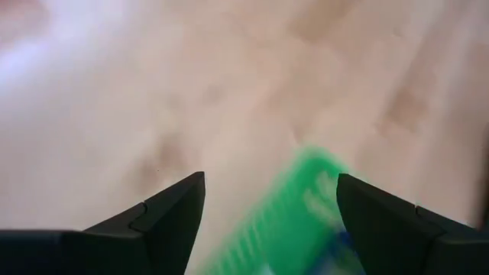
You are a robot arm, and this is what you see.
What offset, measured in the gripper's frame, separates the fingertips from the green bin seen at (297, 218)? Report lengths in centimetres. 2.8 centimetres to the right, 6.4 centimetres down and 6.0 centimetres forward, relative to the hand.
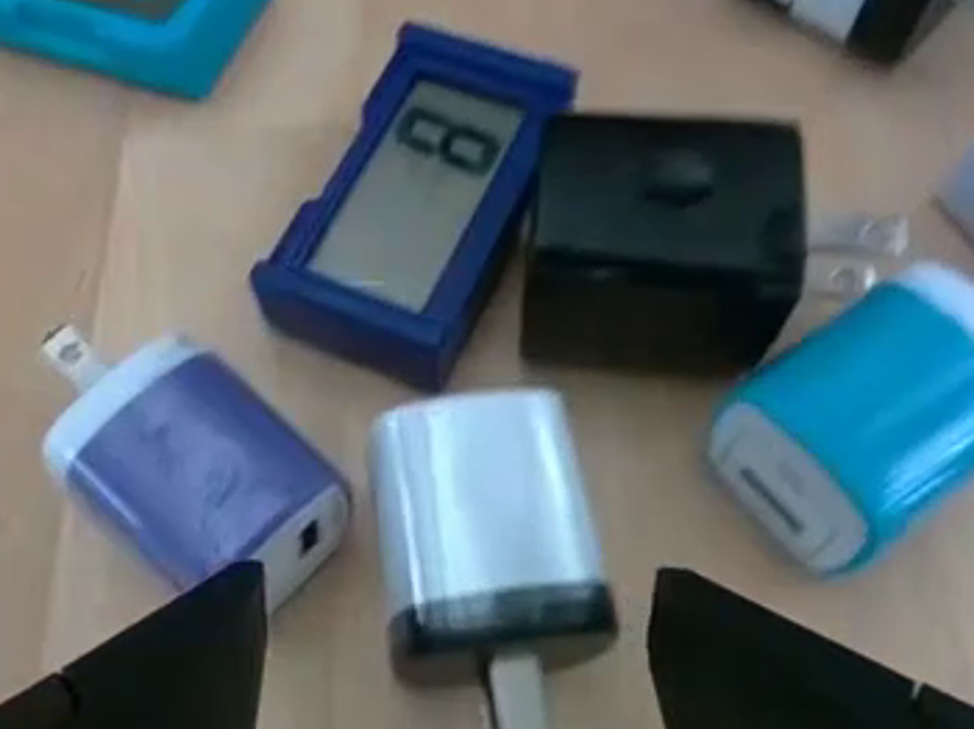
What offset, measured in the gripper's frame, separates the fingertips from the teal charger seen at (877, 421)? Report lengths in centimetres. 5.7 centimetres to the right, 1.8 centimetres up and 1.6 centimetres forward, relative to the hand.
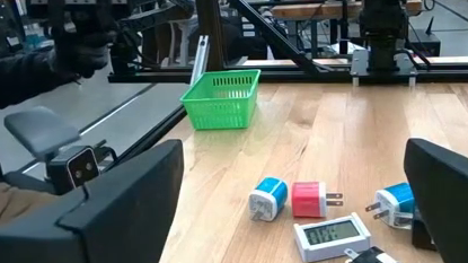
What offset, measured in the gripper's frame, separates the fingertips from the pink-red block seen at (308, 196)? Report lengths in centimetres. 3.3 centimetres to the right, 17.3 centimetres down and 21.2 centimetres forward, relative to the hand.
